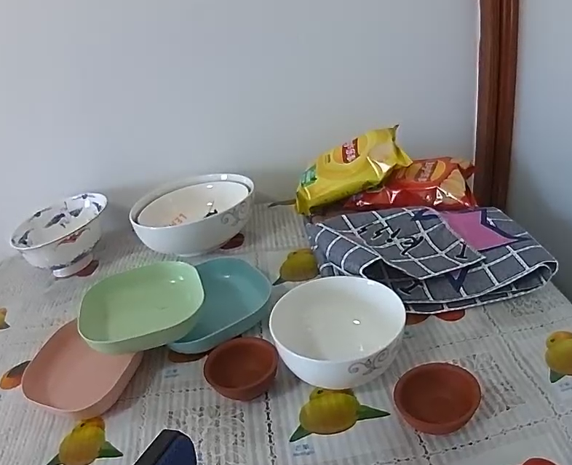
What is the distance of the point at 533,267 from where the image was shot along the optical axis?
0.43 metres

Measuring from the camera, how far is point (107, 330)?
0.46 metres

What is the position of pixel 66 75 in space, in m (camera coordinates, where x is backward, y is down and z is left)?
(-0.679, -0.279, 0.388)

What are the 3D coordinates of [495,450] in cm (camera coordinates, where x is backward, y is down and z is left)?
(-29.4, 17.1, -16.2)

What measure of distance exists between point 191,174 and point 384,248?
39.7 cm

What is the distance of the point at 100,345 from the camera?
1.310 ft

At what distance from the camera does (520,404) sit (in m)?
0.33

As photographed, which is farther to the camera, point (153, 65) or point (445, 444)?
point (153, 65)

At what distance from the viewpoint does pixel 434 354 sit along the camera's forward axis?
15.95 inches

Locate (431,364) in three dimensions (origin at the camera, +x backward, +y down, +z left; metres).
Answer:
(-0.358, 0.113, -0.123)

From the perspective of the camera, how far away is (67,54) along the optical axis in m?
0.66

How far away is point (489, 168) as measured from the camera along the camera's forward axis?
783 millimetres

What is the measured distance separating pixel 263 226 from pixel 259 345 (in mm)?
310

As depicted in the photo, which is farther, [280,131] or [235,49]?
[280,131]

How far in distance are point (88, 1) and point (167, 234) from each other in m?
0.43

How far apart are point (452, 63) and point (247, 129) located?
37.9cm

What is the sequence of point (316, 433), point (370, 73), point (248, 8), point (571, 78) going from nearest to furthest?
point (316, 433) < point (571, 78) < point (248, 8) < point (370, 73)

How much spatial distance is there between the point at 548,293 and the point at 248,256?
390 mm

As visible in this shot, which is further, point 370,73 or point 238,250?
point 370,73

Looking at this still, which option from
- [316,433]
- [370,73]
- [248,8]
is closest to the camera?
[316,433]

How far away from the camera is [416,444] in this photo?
31.7 cm

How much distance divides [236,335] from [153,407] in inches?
4.56

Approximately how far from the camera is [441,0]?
68.2cm
